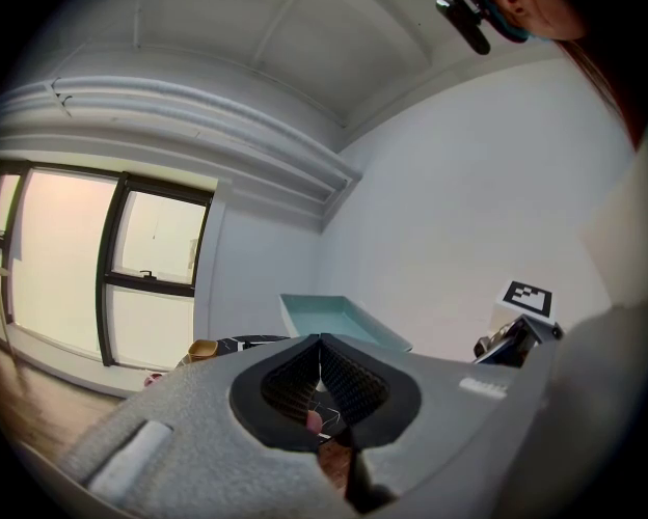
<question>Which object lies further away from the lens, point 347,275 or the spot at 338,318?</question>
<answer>point 347,275</answer>
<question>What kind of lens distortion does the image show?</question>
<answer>It has a strong wide-angle fisheye look, with curved lines and dark corners.</answer>
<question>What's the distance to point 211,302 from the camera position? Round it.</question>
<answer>approximately 1.0 metres</answer>
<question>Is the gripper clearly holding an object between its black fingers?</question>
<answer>No, nothing is clearly held between the fingers, though a small pinkish thing can be seen through the gap.</answer>
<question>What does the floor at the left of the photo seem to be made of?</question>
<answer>The floor looks like it is made of wood.</answer>
